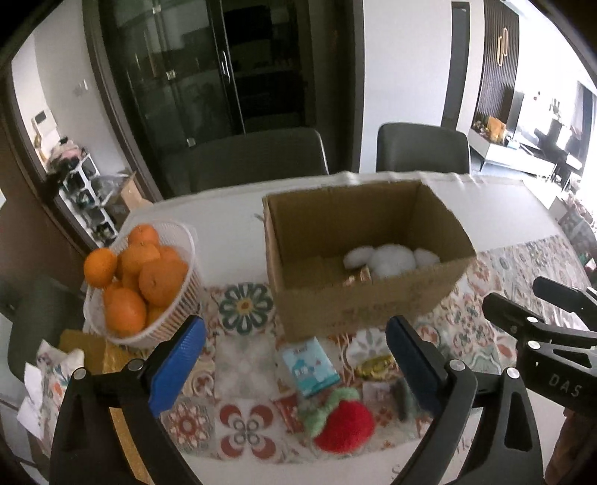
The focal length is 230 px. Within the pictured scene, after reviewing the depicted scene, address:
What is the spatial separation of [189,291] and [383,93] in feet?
4.585

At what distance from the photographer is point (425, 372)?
0.222 feet

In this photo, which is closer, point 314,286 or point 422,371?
point 422,371

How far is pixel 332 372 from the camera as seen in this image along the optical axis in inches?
10.26

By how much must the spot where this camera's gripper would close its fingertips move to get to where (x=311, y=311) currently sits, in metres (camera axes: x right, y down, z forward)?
(0.016, 0.024, 0.098)

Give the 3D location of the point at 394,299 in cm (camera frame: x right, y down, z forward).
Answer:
(11.0, 5.1, 23.7)

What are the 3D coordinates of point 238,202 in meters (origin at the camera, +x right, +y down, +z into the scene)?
(-0.137, -0.123, 0.531)

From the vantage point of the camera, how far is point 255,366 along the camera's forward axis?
299 millimetres

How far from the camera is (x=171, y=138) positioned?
1.246 metres

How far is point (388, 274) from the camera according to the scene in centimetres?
29.4

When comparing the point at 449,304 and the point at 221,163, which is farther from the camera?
the point at 221,163

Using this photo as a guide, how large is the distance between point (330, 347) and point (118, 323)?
12.14 inches

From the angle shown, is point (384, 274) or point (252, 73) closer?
point (384, 274)

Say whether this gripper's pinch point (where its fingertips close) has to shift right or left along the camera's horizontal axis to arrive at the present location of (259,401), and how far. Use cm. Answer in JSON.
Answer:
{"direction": "left", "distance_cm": 5.0}

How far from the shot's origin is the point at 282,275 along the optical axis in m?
0.379

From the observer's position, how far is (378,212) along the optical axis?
1.068 ft

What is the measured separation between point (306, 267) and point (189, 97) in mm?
1358

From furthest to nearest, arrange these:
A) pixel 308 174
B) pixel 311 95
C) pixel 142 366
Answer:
pixel 311 95 > pixel 308 174 > pixel 142 366

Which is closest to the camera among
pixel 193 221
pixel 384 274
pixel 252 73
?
pixel 384 274

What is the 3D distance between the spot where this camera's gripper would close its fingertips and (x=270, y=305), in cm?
23.6

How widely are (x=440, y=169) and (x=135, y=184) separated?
5.848ft

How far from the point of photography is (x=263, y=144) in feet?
1.735

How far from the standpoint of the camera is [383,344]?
302 millimetres

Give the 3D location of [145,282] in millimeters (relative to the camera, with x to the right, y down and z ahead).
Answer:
(-207, 40, 267)

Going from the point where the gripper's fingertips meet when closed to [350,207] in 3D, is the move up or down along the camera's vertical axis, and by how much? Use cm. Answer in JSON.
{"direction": "up", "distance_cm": 10.0}

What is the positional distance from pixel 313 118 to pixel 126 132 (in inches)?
51.27

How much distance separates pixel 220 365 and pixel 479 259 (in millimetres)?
526
